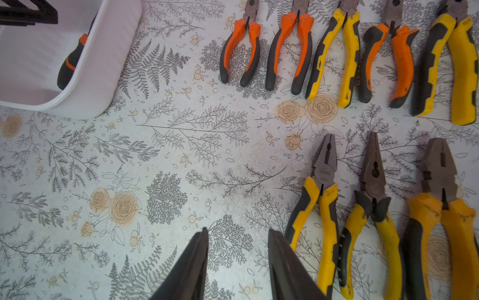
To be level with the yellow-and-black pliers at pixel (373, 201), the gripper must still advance 0.077 meters.
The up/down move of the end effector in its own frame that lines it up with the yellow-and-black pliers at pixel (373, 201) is 0.043 meters down.
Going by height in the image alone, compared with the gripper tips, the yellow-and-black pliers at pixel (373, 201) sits higher.
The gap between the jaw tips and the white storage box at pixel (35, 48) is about 0.417 meters.
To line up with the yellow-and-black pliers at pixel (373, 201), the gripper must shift right.
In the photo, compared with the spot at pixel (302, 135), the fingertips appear lower.
